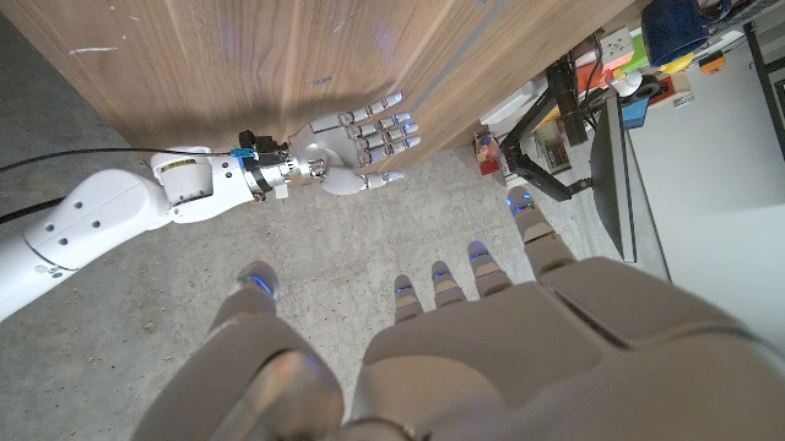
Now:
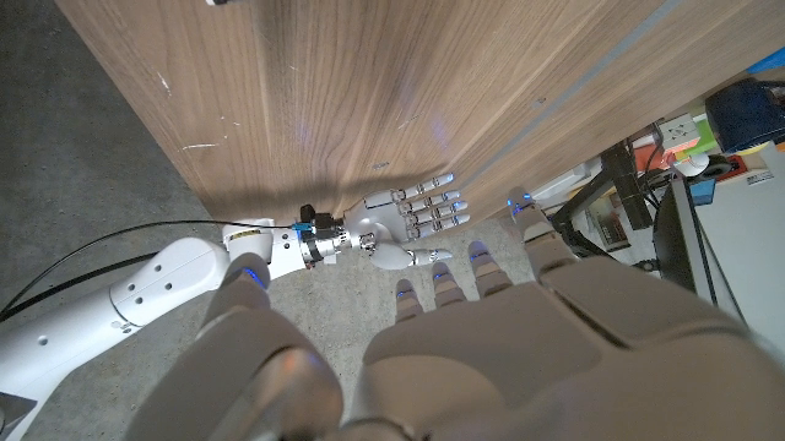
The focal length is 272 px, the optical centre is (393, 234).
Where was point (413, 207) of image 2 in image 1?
[363, 131]
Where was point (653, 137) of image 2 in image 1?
[594, 54]
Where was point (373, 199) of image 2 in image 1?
[319, 122]
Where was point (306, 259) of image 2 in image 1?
[252, 189]
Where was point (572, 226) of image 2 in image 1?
[520, 149]
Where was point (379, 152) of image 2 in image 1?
[318, 63]
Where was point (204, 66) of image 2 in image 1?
out of view
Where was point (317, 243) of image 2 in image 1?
[262, 171]
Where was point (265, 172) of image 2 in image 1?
[187, 88]
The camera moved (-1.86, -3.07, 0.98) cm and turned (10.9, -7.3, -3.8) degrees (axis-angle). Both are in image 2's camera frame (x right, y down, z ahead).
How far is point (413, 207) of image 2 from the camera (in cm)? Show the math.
In image 1: (363, 131)
Lens distortion: small, but non-square pixels can throw off triangulation
Depth by eye ≈ 48.5 cm
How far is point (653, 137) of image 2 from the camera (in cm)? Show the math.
In image 1: (594, 54)
Lens distortion: small, but non-square pixels can throw off triangulation
Depth by eye ≈ 59.0 cm
